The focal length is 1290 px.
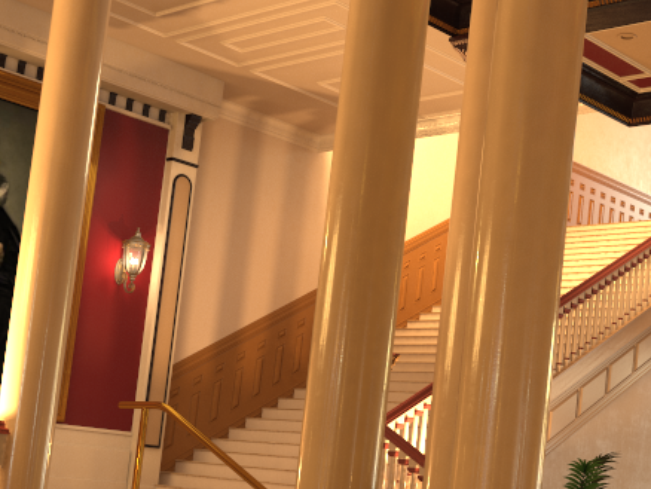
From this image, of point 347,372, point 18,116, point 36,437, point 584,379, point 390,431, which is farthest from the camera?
point 584,379

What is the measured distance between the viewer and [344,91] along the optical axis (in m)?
5.60

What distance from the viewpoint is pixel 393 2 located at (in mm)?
5573

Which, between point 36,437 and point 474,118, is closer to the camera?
point 474,118

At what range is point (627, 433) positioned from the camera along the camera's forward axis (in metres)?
15.2

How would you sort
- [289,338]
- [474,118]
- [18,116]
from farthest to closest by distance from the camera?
[289,338] > [18,116] > [474,118]

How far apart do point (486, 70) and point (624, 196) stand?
54.9 ft

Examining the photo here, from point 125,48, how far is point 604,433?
273 inches

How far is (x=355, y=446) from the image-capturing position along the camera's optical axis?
524 centimetres

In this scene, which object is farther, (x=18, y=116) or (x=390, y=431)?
(x=18, y=116)

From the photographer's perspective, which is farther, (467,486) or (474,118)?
(474,118)

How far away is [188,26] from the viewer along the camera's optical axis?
13.4 meters

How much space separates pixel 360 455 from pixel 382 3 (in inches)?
75.1

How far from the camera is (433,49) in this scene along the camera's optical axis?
13212 millimetres

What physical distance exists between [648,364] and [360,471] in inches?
433

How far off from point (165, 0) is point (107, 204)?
8.53 ft

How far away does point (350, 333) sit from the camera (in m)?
5.32

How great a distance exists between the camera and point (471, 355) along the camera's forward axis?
480cm

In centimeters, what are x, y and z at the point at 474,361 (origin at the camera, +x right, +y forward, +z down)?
(57, 478, 44)

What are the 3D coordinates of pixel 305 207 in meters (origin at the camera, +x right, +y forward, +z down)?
(-0.24, 16.80, -0.46)

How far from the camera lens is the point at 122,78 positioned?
1412 cm

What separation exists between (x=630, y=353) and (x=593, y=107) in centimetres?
349

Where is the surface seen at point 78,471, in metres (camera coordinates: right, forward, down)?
(-2.59, 13.83, 2.44)
